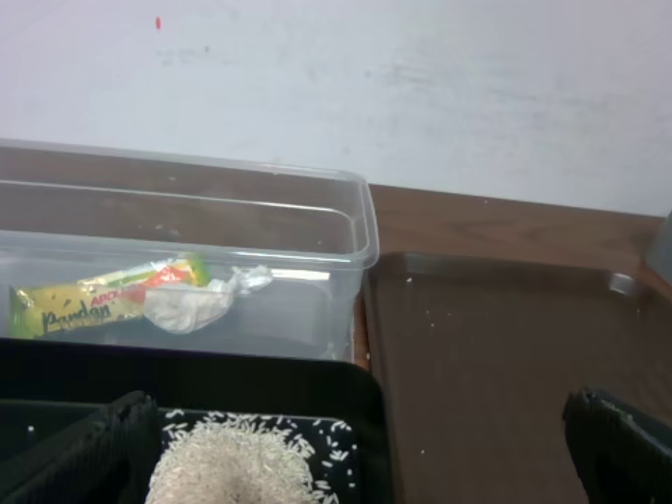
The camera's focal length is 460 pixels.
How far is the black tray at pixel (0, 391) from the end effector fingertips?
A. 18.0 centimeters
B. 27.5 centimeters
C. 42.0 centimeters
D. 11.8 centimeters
B. 27.5 centimeters
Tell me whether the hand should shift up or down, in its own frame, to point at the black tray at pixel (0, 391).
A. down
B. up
A. down
